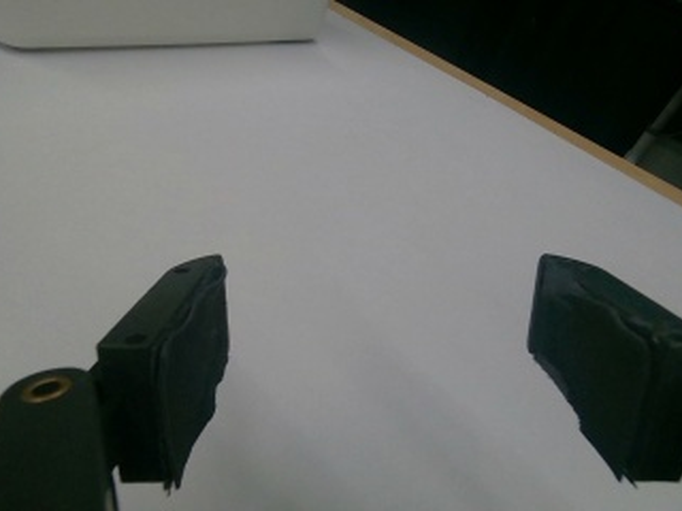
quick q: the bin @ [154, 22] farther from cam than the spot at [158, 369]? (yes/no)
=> yes
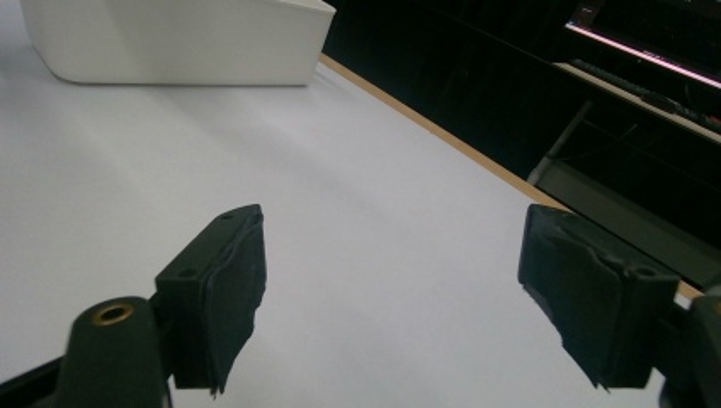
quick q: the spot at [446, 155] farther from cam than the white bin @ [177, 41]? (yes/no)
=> yes
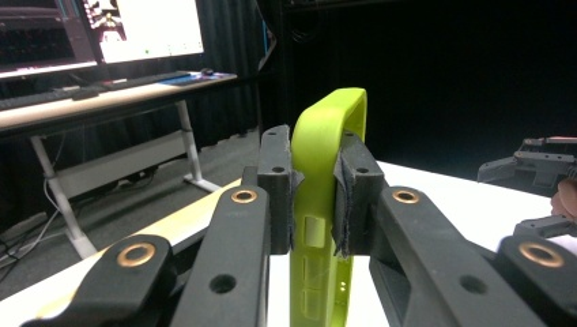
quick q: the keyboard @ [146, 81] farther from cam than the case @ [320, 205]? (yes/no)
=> yes
